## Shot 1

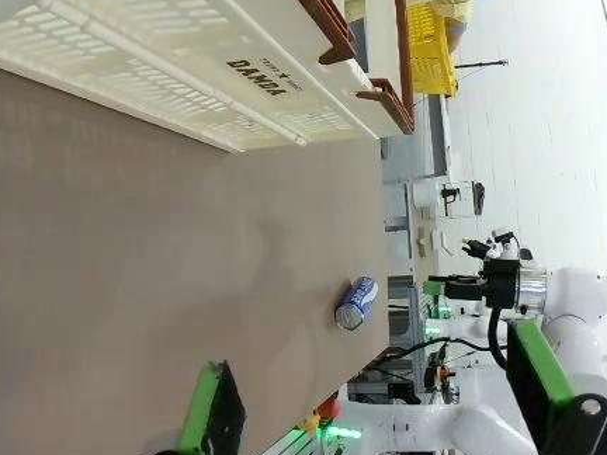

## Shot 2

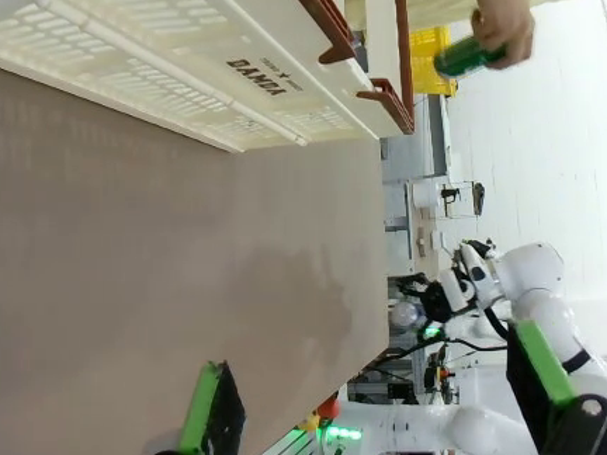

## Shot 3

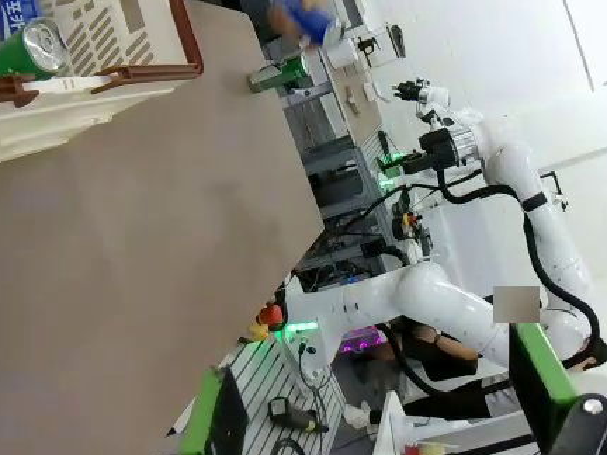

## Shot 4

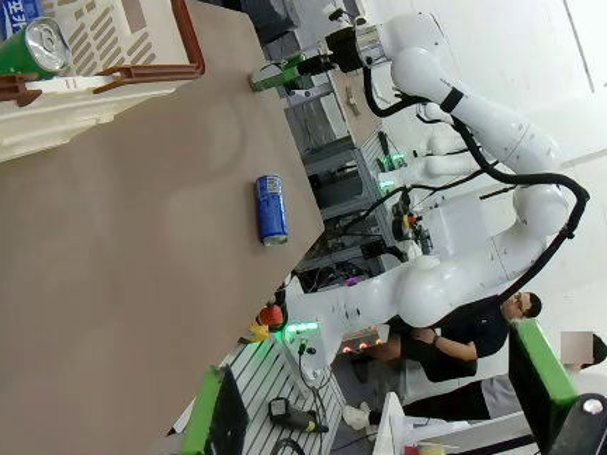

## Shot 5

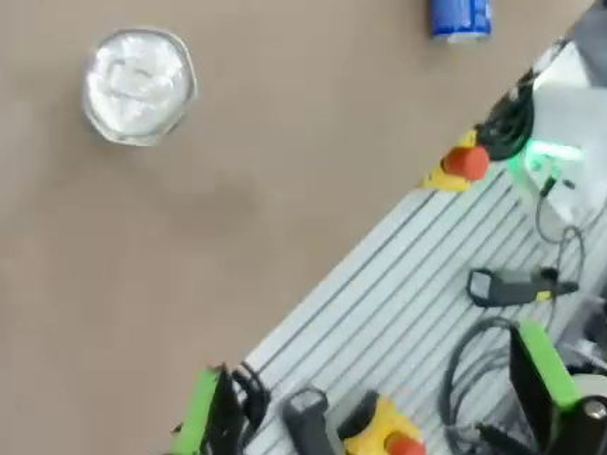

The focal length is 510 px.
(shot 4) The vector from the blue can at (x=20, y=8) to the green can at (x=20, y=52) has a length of 0.16 meters.
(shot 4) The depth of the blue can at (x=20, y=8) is 0.45 meters.
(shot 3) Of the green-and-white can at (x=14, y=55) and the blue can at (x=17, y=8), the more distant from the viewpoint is the blue can.
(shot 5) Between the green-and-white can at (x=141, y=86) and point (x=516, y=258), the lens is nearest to the green-and-white can at (x=141, y=86).
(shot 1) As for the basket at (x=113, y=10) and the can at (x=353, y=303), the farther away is the can.
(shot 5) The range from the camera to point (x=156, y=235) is 0.36 meters.
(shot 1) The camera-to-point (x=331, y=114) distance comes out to 0.43 meters.
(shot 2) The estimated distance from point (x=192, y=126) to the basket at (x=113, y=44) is 0.19 meters.
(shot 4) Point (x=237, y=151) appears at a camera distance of 0.98 meters.
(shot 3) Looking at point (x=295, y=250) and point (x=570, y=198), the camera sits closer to point (x=295, y=250).
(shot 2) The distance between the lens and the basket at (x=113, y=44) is 0.26 meters.
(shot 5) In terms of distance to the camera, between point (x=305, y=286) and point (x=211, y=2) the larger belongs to point (x=305, y=286).
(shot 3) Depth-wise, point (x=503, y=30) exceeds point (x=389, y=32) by 1.30 meters.
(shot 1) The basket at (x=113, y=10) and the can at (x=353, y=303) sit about 0.74 meters from each other.
